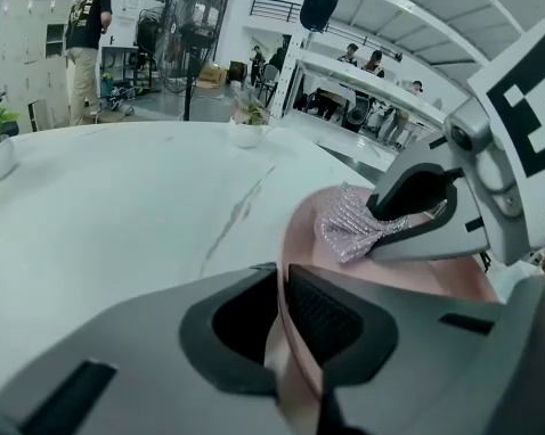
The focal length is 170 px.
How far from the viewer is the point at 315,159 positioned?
316 mm

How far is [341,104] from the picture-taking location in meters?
1.682

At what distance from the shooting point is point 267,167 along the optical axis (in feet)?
0.814

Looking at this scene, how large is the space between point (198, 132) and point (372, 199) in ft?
0.988

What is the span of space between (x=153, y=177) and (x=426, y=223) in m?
0.265

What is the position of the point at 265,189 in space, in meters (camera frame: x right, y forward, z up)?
(-0.009, 0.209, 0.034)

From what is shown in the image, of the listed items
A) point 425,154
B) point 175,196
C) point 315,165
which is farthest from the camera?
point 315,165

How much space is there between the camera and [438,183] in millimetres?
99

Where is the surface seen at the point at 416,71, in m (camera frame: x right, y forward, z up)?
(3.651, 2.455, 3.502)

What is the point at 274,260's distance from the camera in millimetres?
144

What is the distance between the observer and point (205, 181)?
0.191m

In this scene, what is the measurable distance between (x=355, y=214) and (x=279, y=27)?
5.223 meters

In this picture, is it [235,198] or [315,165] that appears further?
[315,165]

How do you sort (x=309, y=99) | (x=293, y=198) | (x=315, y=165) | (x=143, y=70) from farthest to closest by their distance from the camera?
(x=143, y=70)
(x=309, y=99)
(x=315, y=165)
(x=293, y=198)

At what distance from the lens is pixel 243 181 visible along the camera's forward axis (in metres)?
0.210

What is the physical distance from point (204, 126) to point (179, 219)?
24.4 cm

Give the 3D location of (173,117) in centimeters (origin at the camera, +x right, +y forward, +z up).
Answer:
(-106.0, 147.5, 99.9)

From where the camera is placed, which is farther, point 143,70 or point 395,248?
point 143,70

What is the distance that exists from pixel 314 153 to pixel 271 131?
12.2 centimetres

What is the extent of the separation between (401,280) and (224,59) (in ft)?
18.266

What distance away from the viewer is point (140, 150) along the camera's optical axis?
199 mm

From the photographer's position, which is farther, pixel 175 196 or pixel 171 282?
pixel 175 196

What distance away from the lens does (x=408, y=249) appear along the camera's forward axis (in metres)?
0.109
